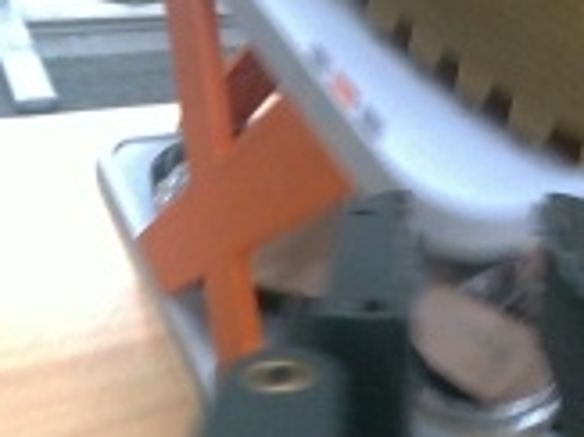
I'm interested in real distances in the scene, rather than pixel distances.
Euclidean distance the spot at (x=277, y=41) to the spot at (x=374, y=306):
5.3 inches
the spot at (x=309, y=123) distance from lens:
7.7 inches
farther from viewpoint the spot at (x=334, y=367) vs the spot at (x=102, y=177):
The spot at (x=102, y=177)
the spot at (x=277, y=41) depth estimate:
8.1 inches
